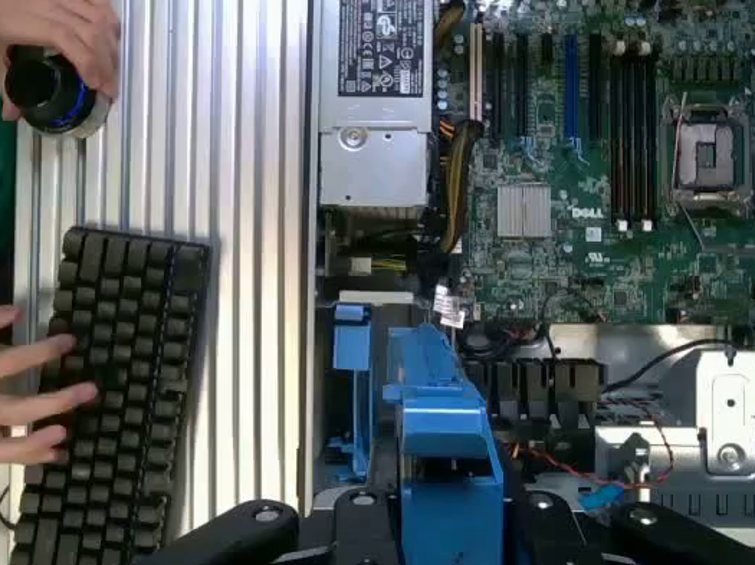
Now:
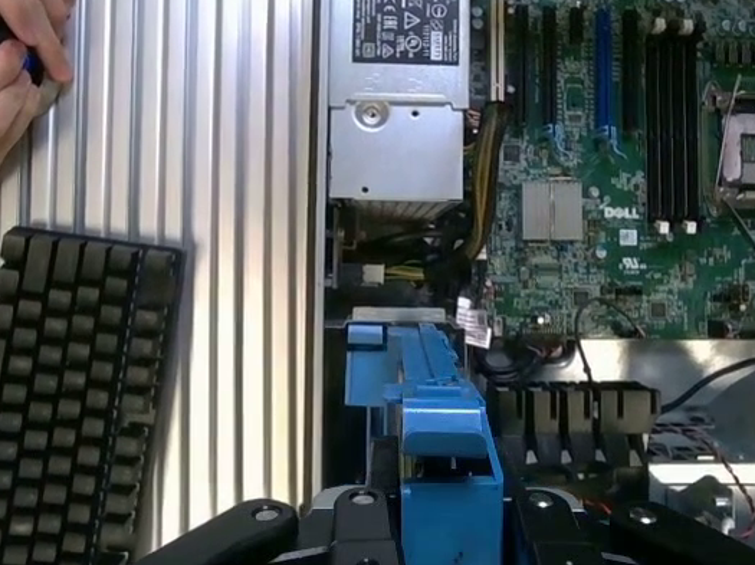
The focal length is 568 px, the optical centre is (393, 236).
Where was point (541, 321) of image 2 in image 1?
[514, 307]
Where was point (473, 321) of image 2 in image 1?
[449, 305]
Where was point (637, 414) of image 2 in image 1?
[587, 385]
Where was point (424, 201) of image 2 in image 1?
[397, 207]
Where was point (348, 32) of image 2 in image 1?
[335, 72]
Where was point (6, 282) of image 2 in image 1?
[67, 272]
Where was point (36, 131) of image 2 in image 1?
[89, 146]
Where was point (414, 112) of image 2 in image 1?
[387, 135]
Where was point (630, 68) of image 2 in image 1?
[595, 85]
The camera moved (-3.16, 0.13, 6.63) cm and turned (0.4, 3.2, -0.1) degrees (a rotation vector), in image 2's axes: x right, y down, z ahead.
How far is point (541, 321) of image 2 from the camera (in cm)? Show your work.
In image 1: (514, 307)
Lens distortion: small
Without the rotation = (514, 307) rotated by (-0.4, -3.2, 0.1) degrees = (481, 310)
Disparity in x = 481 - 541 = -60 px
Pixels from centre = 481 - 393 = 88 px
Depth = (focal length × move right - pixels from centre × move ahead) / disparity = (568 × (-3.16) - 88 × 6.63) / (-60) = (-1794.88 - 583.44) / (-60) = -2378.32 / (-60) = 39.6 cm
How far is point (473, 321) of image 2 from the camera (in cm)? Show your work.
In image 1: (449, 305)
Lens distortion: small
Without the rotation = (449, 305) rotated by (-0.4, -3.2, 0.1) degrees = (417, 309)
Disparity in x = 417 - 473 = -56 px
Pixels from centre = 417 - 393 = 24 px
Depth = (focal length × move right - pixels from centre × move ahead) / disparity = (568 × (-3.16) - 24 × 6.63) / (-56) = (-1794.88 - 159.12) / (-56) = -1954 / (-56) = 34.9 cm
